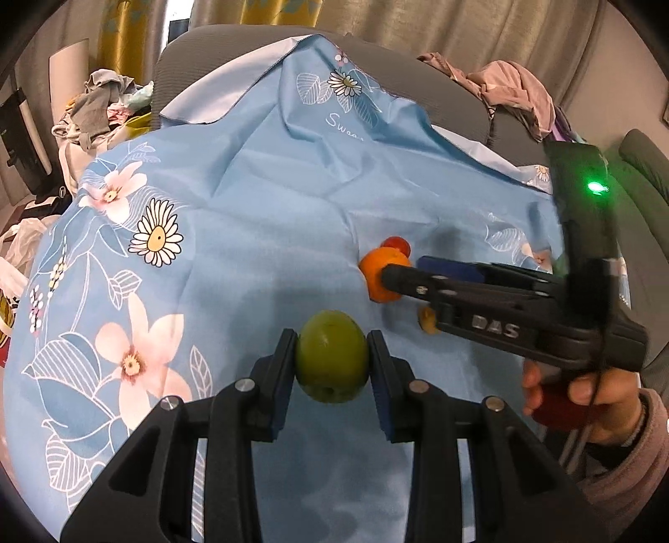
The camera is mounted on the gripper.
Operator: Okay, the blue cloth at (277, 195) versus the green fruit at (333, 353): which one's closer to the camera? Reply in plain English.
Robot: the green fruit
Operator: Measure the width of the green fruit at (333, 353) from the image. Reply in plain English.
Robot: I'd estimate 0.029 meters.
